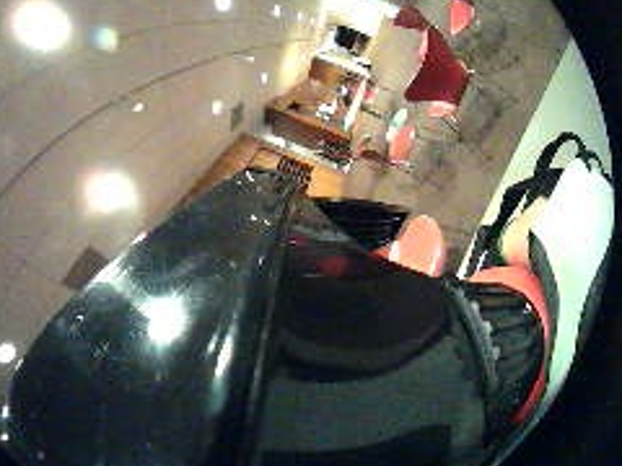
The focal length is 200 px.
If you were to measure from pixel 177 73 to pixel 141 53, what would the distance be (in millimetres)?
630

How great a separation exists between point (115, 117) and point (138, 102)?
12.63 inches

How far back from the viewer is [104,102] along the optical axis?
0.871 metres

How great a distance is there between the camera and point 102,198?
4.404ft

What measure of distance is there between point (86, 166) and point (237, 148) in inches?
133.48

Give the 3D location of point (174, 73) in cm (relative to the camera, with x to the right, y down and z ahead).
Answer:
(-148.7, -180.7, 146.9)

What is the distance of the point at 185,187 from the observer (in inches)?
115.40

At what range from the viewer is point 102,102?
847 millimetres

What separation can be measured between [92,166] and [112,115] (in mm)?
539

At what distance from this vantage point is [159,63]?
1.183 metres

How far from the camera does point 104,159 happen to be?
3.876 feet

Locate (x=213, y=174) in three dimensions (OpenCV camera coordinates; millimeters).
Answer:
(-1899, -1136, 3533)

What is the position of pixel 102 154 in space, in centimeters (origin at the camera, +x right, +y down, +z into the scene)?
(-192.7, -68.2, 112.5)

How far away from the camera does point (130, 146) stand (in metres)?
1.441

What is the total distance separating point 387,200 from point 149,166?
311.2 cm

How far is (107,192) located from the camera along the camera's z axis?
1.390 m

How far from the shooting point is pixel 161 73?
129.8cm

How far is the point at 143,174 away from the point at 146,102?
920 mm
